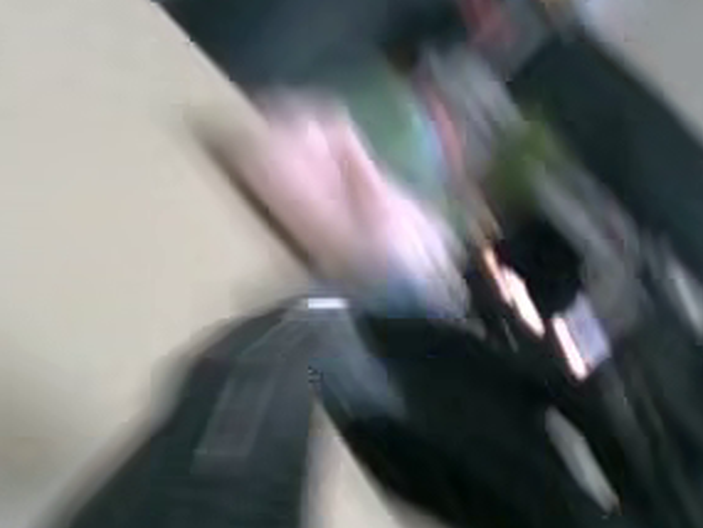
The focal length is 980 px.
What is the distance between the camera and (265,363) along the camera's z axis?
8.7cm

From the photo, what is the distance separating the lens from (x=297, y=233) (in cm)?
56.1

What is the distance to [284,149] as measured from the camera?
57.1 cm

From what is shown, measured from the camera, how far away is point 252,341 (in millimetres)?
92

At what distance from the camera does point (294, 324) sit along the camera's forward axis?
96 mm

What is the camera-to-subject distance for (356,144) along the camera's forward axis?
24.84 inches

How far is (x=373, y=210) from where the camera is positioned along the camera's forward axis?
0.57m
